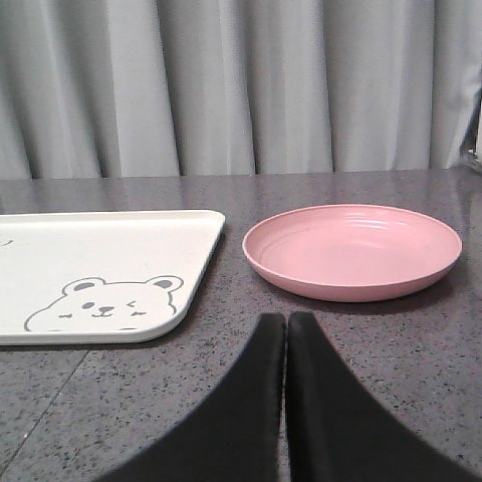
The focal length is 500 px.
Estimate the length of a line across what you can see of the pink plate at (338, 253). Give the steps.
Real size ≈ 18.9 cm
Edges: (244, 253), (461, 253)
Apparent size = 461 - 244 = 217 px
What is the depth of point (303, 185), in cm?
75.1
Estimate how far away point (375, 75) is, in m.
0.780
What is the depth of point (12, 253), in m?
0.522
